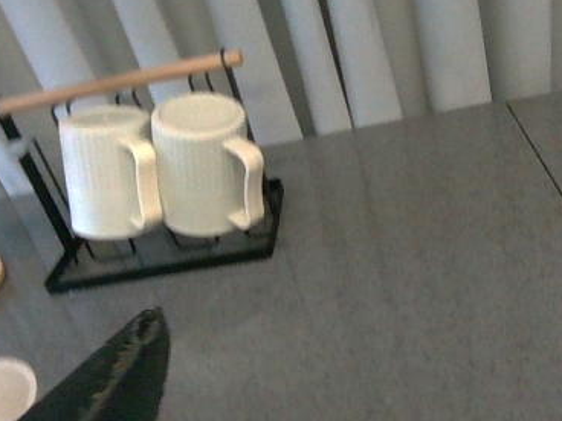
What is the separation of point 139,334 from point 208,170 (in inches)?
15.12

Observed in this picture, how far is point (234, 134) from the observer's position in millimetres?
470

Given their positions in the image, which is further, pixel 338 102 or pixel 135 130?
pixel 338 102

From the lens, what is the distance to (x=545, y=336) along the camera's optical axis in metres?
0.390

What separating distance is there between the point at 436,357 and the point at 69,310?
332mm

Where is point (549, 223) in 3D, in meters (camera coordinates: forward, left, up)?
(0.485, -0.220, -0.011)

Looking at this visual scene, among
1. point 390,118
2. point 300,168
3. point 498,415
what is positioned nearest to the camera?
point 498,415

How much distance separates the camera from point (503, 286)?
44.0 centimetres

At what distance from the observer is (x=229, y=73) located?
0.515 metres

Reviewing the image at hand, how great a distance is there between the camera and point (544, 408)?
347mm

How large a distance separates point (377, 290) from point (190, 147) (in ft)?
0.594

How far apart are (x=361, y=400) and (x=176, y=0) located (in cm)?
50.2

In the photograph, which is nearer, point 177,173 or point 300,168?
point 177,173

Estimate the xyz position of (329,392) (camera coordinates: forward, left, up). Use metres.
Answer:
(0.400, -0.032, -0.119)

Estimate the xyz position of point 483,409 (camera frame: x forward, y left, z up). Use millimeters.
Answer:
(357, -120, -118)

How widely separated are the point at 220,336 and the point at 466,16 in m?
0.442

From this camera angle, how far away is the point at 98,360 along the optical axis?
3.44 inches

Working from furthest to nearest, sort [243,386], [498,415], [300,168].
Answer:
[300,168] > [243,386] > [498,415]

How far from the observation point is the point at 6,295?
0.610m

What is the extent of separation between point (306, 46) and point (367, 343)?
0.388m

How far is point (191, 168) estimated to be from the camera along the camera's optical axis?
1.549 feet

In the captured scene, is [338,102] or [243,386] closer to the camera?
[243,386]

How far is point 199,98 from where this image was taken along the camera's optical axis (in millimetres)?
501
